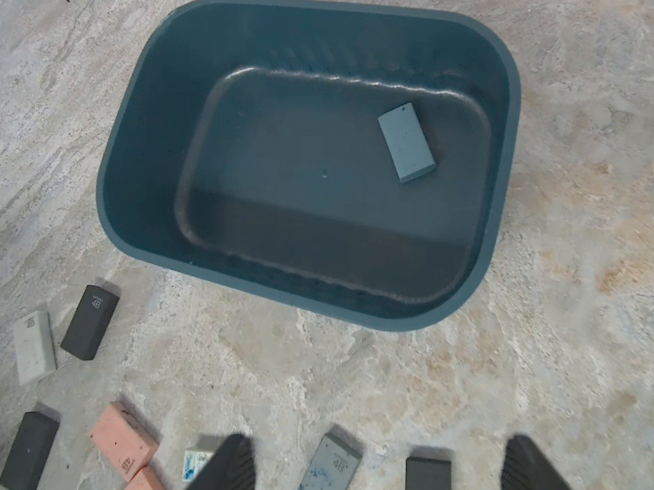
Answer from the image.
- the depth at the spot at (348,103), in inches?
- It's about 12.6 inches away.
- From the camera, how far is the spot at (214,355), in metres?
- The camera is 0.331 metres from the spot at (214,355).
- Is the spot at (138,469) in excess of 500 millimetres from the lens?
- No
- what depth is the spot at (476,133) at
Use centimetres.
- I'd estimate 28.5 centimetres.
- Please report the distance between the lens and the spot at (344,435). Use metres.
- Roughly 0.291 metres.
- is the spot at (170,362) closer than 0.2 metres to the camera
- No
